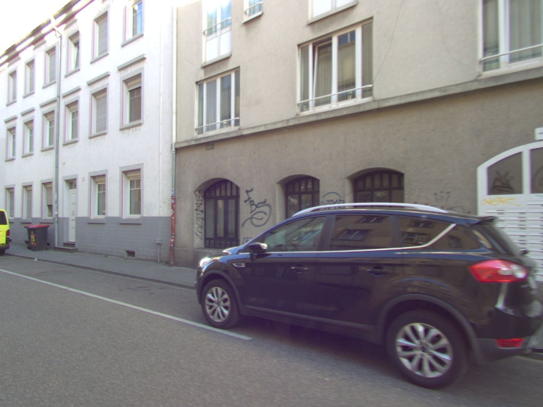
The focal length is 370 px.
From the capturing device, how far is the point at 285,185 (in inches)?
347

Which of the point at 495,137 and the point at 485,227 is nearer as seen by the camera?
the point at 485,227

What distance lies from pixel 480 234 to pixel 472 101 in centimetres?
352

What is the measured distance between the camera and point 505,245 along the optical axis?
11.5ft

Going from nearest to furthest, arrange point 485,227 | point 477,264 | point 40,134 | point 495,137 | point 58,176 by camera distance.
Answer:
point 477,264 < point 485,227 < point 495,137 < point 58,176 < point 40,134

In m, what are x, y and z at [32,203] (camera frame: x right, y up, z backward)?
(-11.31, -0.01, -16.44)

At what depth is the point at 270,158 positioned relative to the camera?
857 centimetres

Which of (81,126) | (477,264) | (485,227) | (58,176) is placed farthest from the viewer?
(58,176)

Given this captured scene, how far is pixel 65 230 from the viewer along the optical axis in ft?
48.5

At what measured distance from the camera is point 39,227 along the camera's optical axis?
14.8 m

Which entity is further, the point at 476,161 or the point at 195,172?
the point at 195,172

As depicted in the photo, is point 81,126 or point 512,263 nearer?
point 512,263

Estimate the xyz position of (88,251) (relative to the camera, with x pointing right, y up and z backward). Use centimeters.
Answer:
(-692, -176, -1333)

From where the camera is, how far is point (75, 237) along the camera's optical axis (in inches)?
550

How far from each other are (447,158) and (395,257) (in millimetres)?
3382

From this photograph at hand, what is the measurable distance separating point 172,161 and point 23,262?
6967 mm

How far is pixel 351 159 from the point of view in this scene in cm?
738

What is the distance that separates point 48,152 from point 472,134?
16.2 meters

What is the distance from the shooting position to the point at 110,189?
12.6 m

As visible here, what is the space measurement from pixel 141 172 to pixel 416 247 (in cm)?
972

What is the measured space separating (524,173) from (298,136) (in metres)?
4.03

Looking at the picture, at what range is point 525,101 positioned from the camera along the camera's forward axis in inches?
228

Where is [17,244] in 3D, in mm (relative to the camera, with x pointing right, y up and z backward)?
(-12735, -1973, -17356)
